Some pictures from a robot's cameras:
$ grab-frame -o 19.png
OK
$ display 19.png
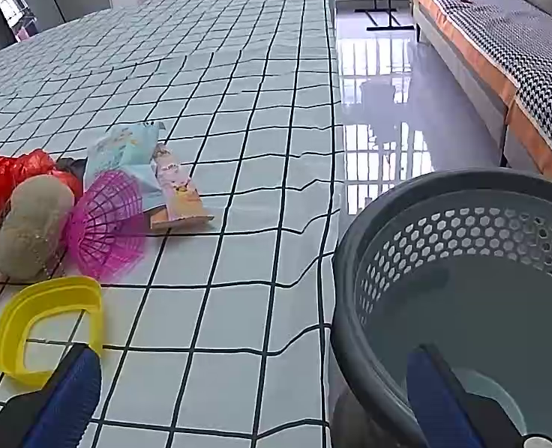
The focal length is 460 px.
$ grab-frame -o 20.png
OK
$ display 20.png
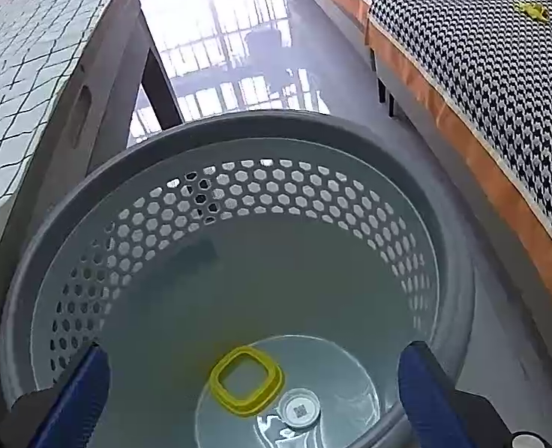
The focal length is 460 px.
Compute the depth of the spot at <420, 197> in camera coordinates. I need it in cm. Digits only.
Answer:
23.6
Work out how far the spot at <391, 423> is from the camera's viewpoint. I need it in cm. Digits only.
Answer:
16.1
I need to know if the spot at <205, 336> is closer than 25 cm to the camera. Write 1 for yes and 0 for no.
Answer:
0
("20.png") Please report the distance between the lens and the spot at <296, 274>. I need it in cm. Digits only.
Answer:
39.1
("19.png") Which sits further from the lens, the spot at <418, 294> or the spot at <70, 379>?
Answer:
spot at <418, 294>
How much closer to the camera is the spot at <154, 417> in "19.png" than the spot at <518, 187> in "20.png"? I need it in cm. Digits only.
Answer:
43.6
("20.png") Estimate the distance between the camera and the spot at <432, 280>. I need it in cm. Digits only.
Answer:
22.8
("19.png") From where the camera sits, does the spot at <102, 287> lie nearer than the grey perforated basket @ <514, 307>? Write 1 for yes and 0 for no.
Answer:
1
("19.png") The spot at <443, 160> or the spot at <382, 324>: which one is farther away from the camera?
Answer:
spot at <443, 160>
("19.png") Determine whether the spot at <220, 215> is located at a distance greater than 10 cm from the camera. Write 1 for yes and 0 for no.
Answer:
1
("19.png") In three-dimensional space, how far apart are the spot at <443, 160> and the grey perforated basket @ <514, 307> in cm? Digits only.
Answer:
138.2
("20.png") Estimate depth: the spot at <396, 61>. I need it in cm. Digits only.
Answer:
102.1
